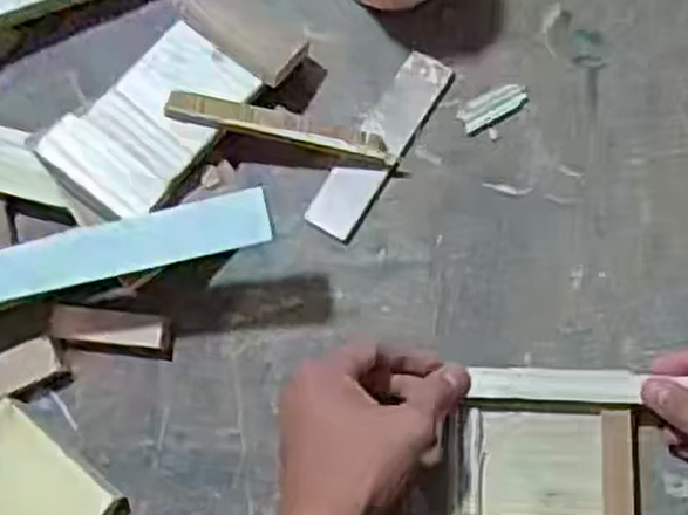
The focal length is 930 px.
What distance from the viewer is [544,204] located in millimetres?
587

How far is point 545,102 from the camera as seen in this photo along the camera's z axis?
0.600 m

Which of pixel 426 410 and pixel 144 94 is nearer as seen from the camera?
pixel 426 410

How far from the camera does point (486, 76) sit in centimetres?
60.1

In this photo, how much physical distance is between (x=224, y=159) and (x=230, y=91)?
4.3 centimetres

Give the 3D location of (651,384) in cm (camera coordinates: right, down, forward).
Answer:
(17.6, 7.3, 52.4)

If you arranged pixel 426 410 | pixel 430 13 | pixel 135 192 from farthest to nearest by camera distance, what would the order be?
pixel 430 13 > pixel 135 192 > pixel 426 410

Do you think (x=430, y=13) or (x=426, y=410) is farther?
(x=430, y=13)

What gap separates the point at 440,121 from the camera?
59.8 centimetres

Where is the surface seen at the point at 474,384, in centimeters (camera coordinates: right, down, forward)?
(7.8, 7.6, 55.2)

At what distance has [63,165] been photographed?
0.556 m

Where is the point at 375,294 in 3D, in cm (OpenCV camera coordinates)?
(2.0, 2.3, 58.9)

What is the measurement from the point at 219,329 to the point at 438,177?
0.565ft

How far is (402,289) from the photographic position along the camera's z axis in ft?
1.921

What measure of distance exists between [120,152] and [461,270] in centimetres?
22.2

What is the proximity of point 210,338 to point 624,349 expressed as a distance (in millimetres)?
262

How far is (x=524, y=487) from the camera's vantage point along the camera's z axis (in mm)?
546

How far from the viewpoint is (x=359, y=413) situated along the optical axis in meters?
0.497

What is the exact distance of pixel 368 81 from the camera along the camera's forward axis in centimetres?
62.3

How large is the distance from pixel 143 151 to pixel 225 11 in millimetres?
108

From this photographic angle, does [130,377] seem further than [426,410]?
Yes

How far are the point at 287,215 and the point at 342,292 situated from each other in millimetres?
61

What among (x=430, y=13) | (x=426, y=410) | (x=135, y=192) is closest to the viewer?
(x=426, y=410)
